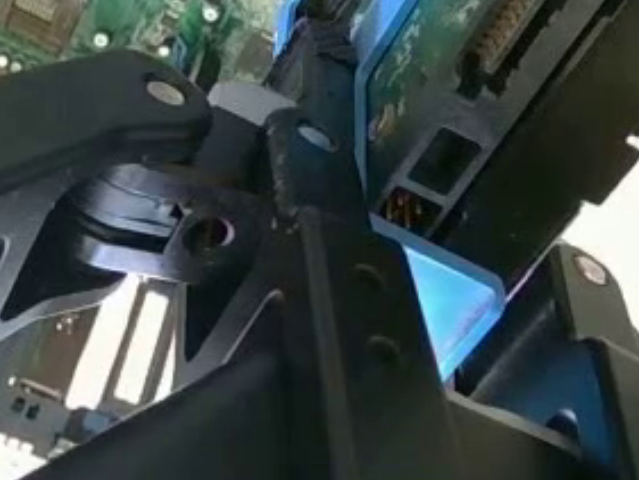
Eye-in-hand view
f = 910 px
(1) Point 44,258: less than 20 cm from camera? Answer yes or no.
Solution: Yes
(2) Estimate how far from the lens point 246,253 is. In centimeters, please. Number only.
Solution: 10.9
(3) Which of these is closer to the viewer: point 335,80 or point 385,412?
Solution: point 385,412
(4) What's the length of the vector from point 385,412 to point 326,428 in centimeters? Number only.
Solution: 0.6
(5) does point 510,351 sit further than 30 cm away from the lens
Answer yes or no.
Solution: No
